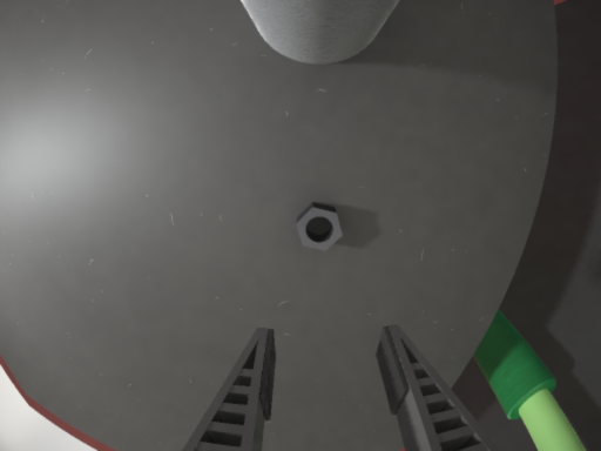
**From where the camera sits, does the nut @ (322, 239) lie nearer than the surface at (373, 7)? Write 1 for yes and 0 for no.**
0

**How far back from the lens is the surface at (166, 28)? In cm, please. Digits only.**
14

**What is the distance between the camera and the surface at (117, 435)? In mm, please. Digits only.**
340

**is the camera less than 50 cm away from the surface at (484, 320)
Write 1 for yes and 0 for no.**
1

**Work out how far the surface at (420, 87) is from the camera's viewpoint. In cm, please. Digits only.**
15

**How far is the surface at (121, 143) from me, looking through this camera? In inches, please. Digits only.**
7

